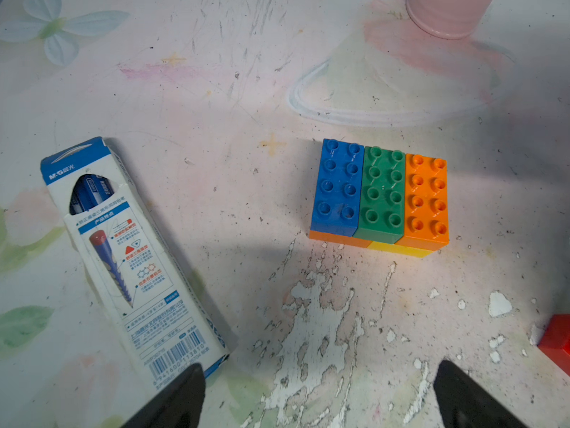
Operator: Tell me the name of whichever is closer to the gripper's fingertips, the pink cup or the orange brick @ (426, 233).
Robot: The orange brick
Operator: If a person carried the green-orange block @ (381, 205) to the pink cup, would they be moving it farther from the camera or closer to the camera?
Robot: Farther
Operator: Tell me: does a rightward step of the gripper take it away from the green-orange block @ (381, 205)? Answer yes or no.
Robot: No
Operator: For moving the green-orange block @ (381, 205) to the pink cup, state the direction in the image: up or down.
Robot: Up
